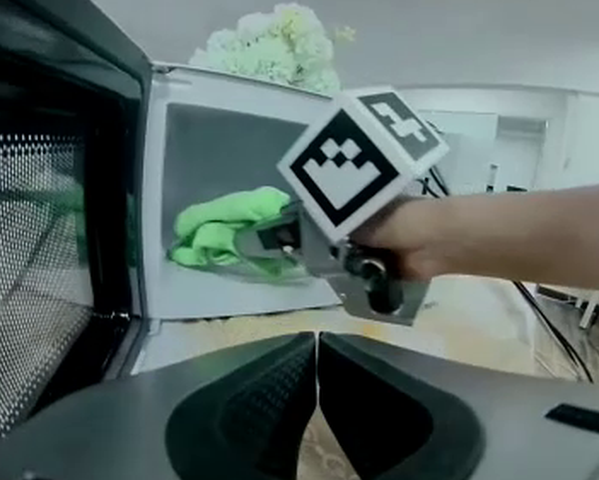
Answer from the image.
Input: Please report the distance between the lens and the surface at x=521, y=117. Roughly is fine.
Output: Roughly 10 ft from the viewpoint.
Input: Of the cloth near x=224, y=231 and the surface at x=337, y=238, which is a longer way from the camera?
Output: The cloth near x=224, y=231 is the more distant one.
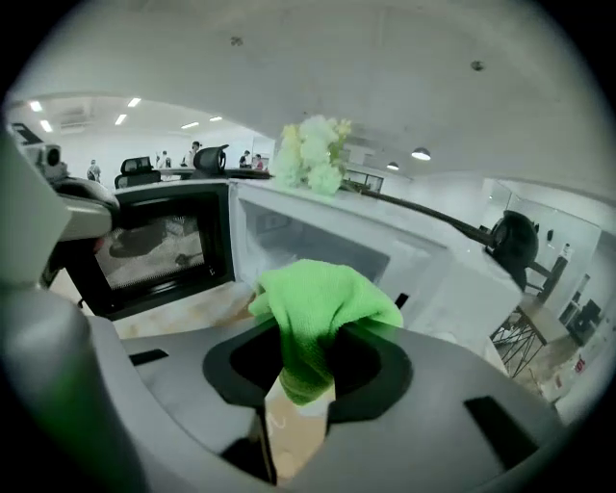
Input: Of the surface at x=413, y=306 and the cloth near x=313, y=319, which is a longer way from the camera?
Output: The surface at x=413, y=306 is the more distant one.
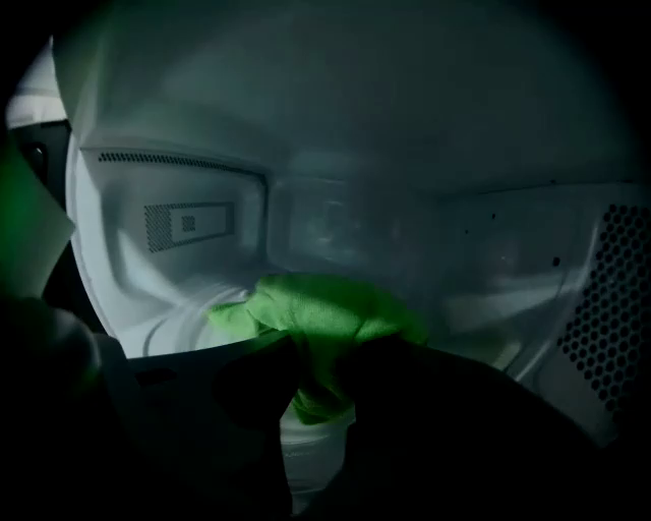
Input: Of the surface at x=419, y=196 and the surface at x=219, y=256, which is a longer way from the camera?
Output: The surface at x=219, y=256 is the more distant one.
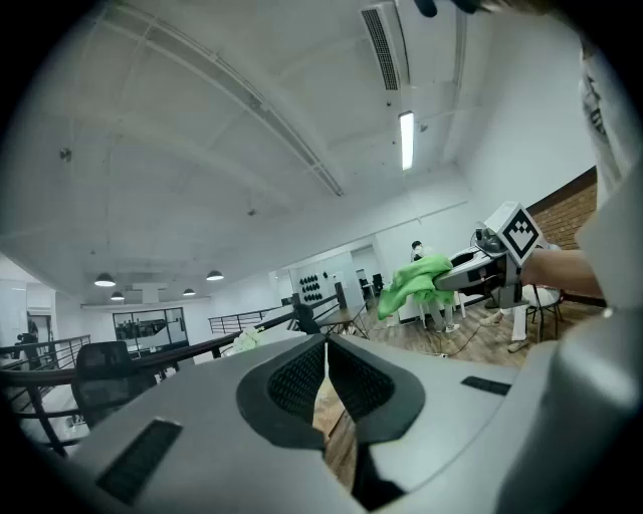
Input: Of the surface at x=388, y=197 and the cloth near x=414, y=281, which is a longer way from the camera?
Output: The surface at x=388, y=197 is the more distant one.
